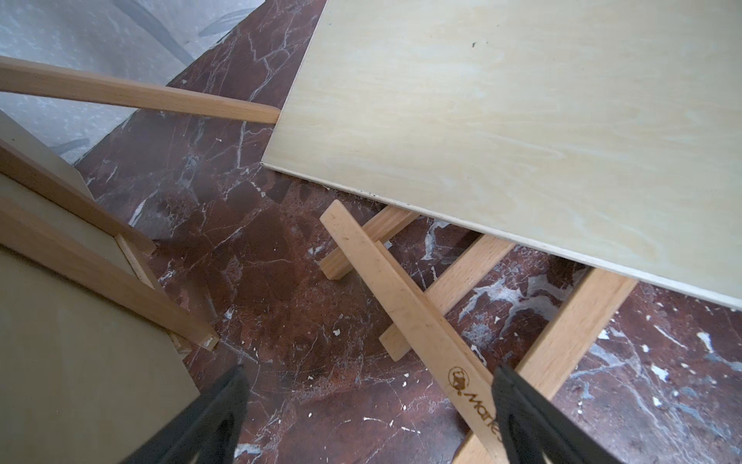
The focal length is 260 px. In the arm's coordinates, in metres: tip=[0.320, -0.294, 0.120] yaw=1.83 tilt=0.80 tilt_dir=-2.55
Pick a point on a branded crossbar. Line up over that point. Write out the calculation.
Branded crossbar: at (404, 310)
Where the gripper would land: (417, 342)
Error right in the picture ≈ 0.002 m
Error up in the picture ≈ 0.022 m
Picture right, in the arm's axes = (cos(yaw), sin(yaw)) = (cos(1.83), sin(1.83)) = (-0.256, 0.967)
Picture up, in the arm's axes = (-sin(yaw), cos(yaw)) = (-0.967, -0.256)
Move = error right · picture right + error up · picture up = 0.002 · (-0.256, 0.967) + 0.022 · (-0.967, -0.256) = (-0.022, -0.004) m
Target = tip + move = (0.320, -0.294) + (-0.022, -0.004) = (0.298, -0.298) m
Distance to move = √((-0.022)² + (-0.004)²) = 0.022 m
Lined up before moving (within 0.02 m)? 0.022 ≥ 0.02, so no
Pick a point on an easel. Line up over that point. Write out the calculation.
Easel: at (578, 321)
Where the gripper would land: (417, 342)
Error right in the picture ≈ 0.096 m
Error up in the picture ≈ 0.016 m
Picture right, in the arm's axes = (cos(yaw), sin(yaw)) = (cos(1.83), sin(1.83)) = (-0.256, 0.967)
Picture up, in the arm's axes = (-sin(yaw), cos(yaw)) = (-0.967, -0.256)
Move = error right · picture right + error up · picture up = 0.096 · (-0.256, 0.967) + 0.016 · (-0.967, -0.256) = (-0.040, 0.089) m
Target = tip + move = (0.320, -0.294) + (-0.040, 0.089) = (0.280, -0.205) m
Distance to move = √((-0.040)² + 0.089²) = 0.098 m
Lined up before moving (within 0.02 m)? 0.098 ≥ 0.02, so no
